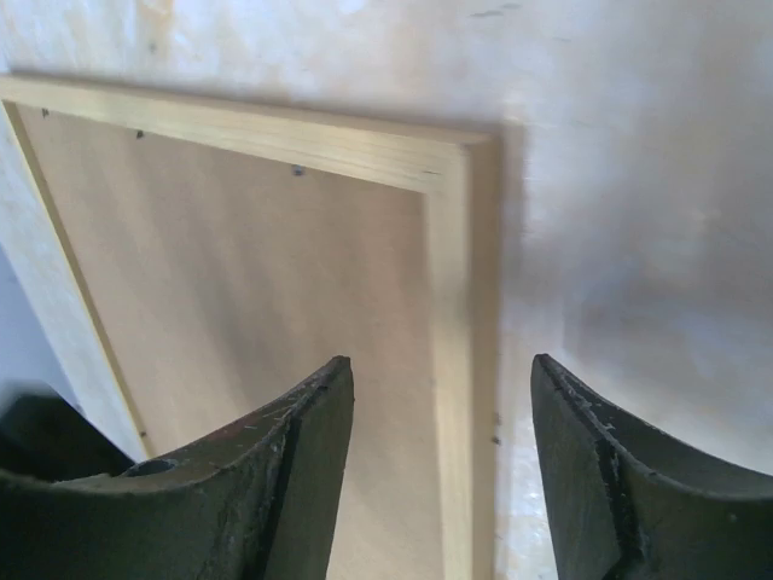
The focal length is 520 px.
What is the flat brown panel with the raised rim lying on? On a pale, mottled surface
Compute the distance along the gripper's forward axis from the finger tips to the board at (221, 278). 10.7 centimeters
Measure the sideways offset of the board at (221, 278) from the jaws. 12.2 centimeters left
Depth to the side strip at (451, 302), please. 17.4 centimeters
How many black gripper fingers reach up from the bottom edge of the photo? Two black gripper fingers reach up from the bottom edge.
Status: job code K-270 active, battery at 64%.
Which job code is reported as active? The active job code is K-270.
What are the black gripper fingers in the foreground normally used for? They are normally used for grasping and holding objects.
